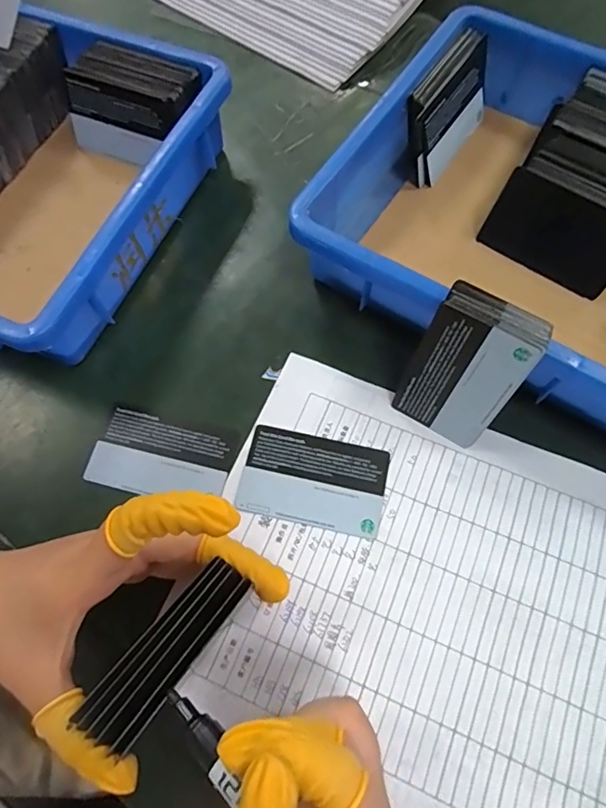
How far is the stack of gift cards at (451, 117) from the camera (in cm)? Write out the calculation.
Endpoints: (474, 29), (418, 187)
True span ≈ 12.4 cm
Span in the image = √((474 - 418)² + (187 - 29)²) = 168 px
Focal length ≈ 480 px
Distance from the camera = focal length × true span / span in the image = 480 × 12.4 / 168 = 35.4 cm
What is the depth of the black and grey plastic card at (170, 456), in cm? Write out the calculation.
Endpoints: (93, 446), (228, 475)
True span ≈ 8.4 cm
Span in the image = √((228 - 93)² + (475 - 446)²) = 138 px
Distance from the camera = focal length × true span / span in the image = 480 × 8.4 / 138 = 29.2 cm
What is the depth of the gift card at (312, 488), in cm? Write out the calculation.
Endpoints: (242, 471), (383, 502)
True span ≈ 8.7 cm
Span in the image = √((383 - 242)² + (502 - 471)²) = 144 px
Distance from the camera = focal length × true span / span in the image = 480 × 8.7 / 144 = 29.0 cm
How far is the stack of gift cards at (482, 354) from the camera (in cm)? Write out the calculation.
Endpoints: (506, 302), (437, 433)
True span ≈ 8.3 cm
Span in the image = √((506 - 437)² + (433 - 302)²) = 148 px
Distance from the camera = focal length × true span / span in the image = 480 × 8.3 / 148 = 26.9 cm
